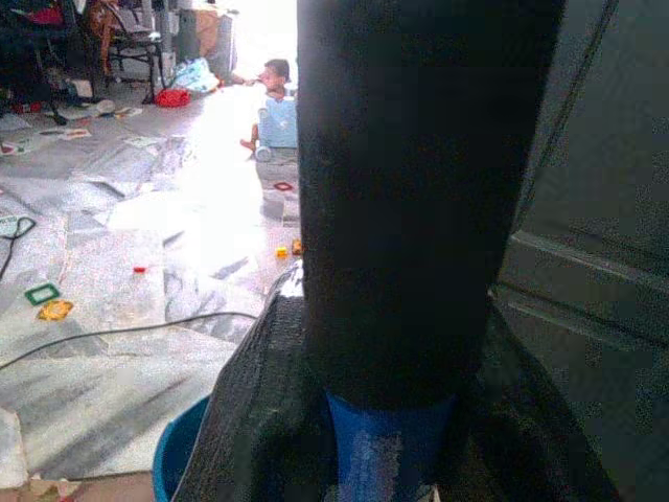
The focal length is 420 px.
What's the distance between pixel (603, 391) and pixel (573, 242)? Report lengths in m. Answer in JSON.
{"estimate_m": 0.247}
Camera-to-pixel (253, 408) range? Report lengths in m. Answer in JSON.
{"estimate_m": 0.056}
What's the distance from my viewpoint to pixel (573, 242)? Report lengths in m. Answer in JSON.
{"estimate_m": 0.553}
